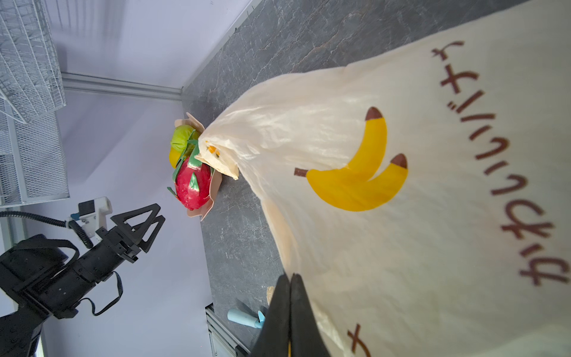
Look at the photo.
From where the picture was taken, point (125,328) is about 22.5 in away.
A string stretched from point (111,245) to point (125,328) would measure 15.0 in.
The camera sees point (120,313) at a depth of 22.3 in.
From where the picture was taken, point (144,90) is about 24.5 in away.
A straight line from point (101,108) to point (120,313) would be 21.6 in long.
